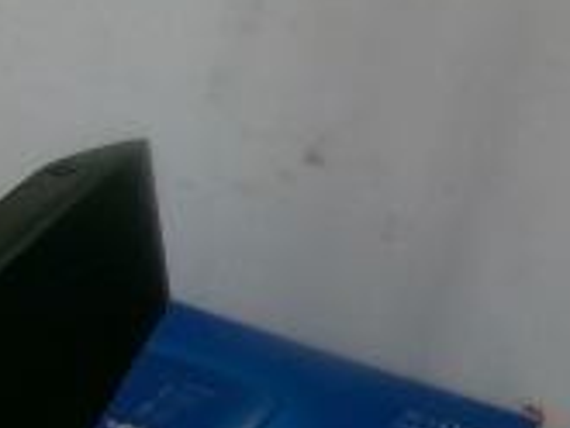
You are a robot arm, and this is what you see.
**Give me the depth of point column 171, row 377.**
Depth: 0.289 m.

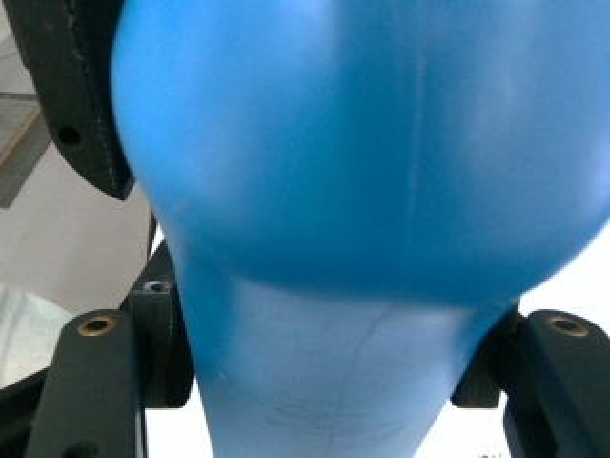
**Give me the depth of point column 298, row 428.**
Depth: 0.077 m.

